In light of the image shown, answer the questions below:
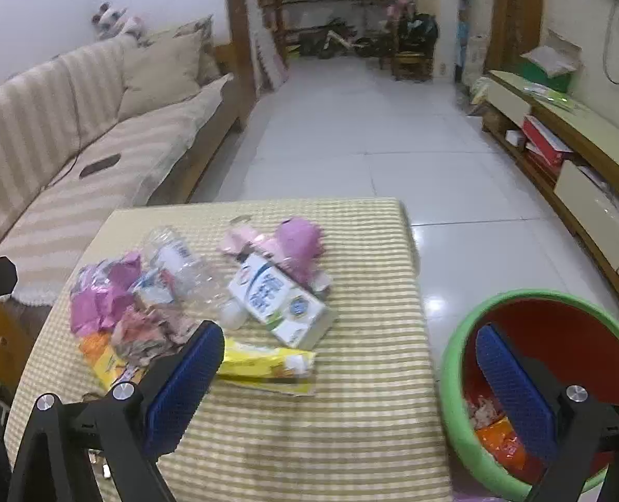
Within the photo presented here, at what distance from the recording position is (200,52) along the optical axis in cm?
138.6

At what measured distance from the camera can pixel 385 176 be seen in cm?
137.0

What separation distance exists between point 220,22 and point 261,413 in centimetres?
204.0

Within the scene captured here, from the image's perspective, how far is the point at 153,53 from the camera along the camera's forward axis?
4.248 feet

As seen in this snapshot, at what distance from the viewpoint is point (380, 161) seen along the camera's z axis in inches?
58.15

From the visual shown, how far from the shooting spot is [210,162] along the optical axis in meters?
1.62

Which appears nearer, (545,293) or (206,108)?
(545,293)

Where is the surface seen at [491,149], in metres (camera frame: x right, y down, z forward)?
(1.001, -0.566, 1.505)

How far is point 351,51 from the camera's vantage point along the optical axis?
11.984 ft

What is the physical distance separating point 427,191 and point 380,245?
96.9cm

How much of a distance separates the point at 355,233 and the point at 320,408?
0.25m

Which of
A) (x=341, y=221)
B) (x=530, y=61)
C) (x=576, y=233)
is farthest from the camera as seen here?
(x=530, y=61)

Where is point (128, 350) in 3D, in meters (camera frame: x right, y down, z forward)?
(-0.174, 0.094, 0.257)

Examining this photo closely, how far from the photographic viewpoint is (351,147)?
1.61m

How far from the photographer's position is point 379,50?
3.19m

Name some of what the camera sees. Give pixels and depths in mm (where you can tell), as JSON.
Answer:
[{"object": "crushed clear bottle", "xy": [178, 267]}, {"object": "white carton", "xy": [277, 298], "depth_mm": 313}, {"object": "striped sofa", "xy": [64, 138]}, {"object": "green-rimmed red bin", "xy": [584, 342], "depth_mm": 270}, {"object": "striped table", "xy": [349, 433], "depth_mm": 247}, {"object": "low cabinet", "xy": [609, 179], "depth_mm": 700}]

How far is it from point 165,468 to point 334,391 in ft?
0.61

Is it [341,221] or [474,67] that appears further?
[474,67]
